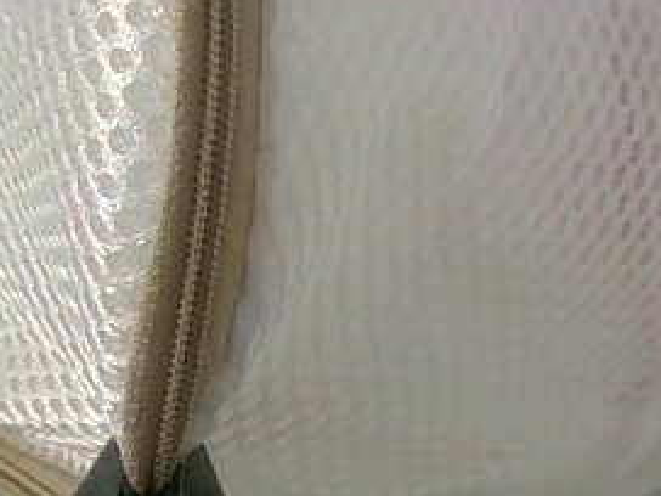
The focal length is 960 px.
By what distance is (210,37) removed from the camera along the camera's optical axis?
4.73 inches

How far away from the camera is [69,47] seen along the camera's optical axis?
138 mm

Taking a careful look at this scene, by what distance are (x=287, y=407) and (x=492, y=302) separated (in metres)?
0.04

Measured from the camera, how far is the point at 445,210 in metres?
0.14

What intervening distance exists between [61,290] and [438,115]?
2.38 inches

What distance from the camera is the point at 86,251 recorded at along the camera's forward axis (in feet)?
0.44

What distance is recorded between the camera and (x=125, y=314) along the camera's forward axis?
0.13 m

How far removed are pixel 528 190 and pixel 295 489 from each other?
2.44 inches

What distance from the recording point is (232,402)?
0.13 metres

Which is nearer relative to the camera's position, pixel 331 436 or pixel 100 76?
pixel 100 76

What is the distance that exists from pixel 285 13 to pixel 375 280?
0.129ft

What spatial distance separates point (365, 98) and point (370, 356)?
0.04 metres

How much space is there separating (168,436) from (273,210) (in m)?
0.03

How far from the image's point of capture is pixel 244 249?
0.410 feet

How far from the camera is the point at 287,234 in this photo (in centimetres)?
12.9

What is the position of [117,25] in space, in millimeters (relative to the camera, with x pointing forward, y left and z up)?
(129, 29, 30)

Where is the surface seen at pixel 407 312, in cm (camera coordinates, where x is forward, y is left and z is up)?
(14.6, -1.1, -1.0)

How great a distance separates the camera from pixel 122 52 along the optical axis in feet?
0.42

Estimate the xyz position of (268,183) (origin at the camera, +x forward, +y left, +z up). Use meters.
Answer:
(0.126, 0.008, 0.008)
